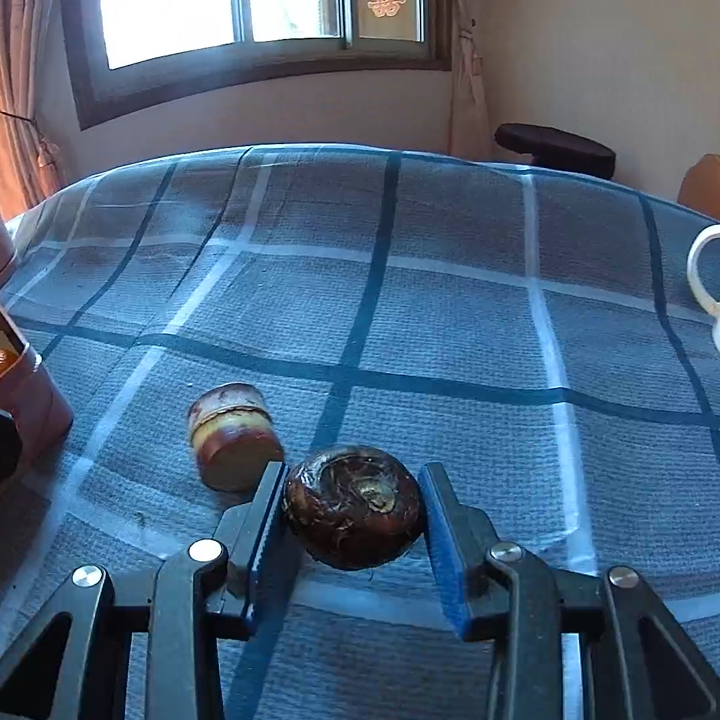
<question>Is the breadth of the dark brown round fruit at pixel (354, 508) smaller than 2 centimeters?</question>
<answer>nope</answer>
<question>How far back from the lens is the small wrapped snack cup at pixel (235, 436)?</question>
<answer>14 centimeters</answer>
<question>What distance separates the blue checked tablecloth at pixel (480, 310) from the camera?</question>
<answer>23 centimeters</answer>
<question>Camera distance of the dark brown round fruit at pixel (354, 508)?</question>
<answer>10 centimeters</answer>
